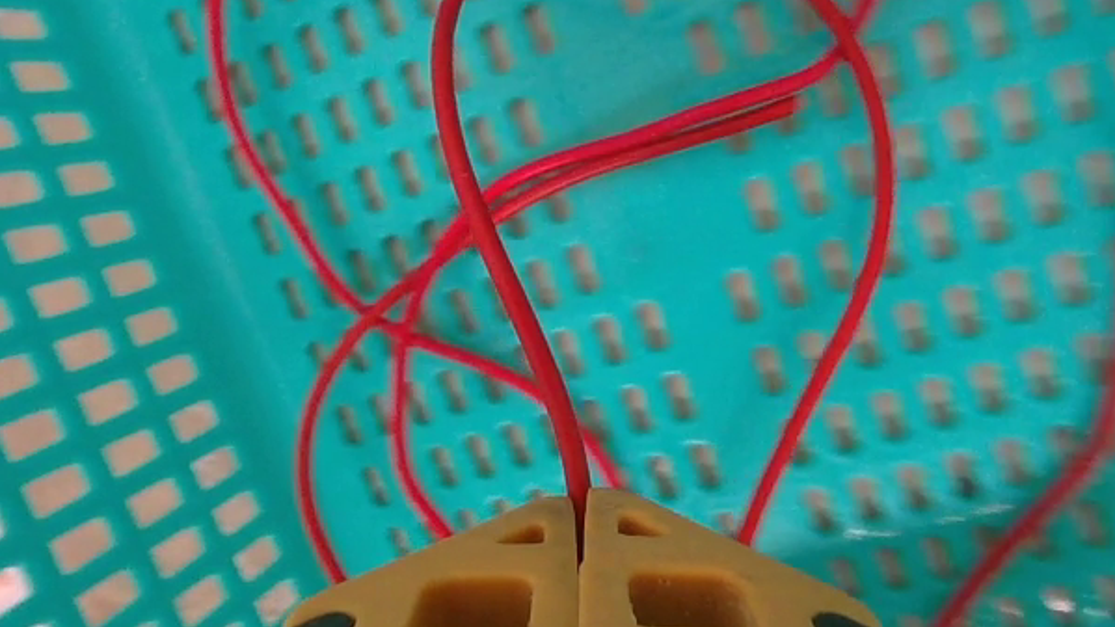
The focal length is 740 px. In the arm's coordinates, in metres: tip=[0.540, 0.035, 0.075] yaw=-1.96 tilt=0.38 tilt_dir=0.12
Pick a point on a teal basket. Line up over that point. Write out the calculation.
Teal basket: at (164, 326)
Where the gripper would land: (640, 396)
Gap right in the image: about -0.095 m
Gap up in the image: about 0.014 m
Image right, in the arm's axes = (cos(yaw), sin(yaw)) = (cos(-1.96), sin(-1.96)) = (-0.379, -0.925)
Image up, in the arm's axes = (-sin(yaw), cos(yaw)) = (0.925, -0.379)
Move = gap right * image right + gap up * image up = -0.095 * (-0.379, -0.925) + 0.014 * (0.925, -0.379) = (0.049, 0.083) m
Goal = tip + move = (0.540, 0.035) + (0.049, 0.083) = (0.589, 0.118) m
Distance to move = sqrt(0.049^2 + 0.083^2) = 0.096 m
Lined up to begin with (within 0.02 m)? 0.096 >= 0.02, so no
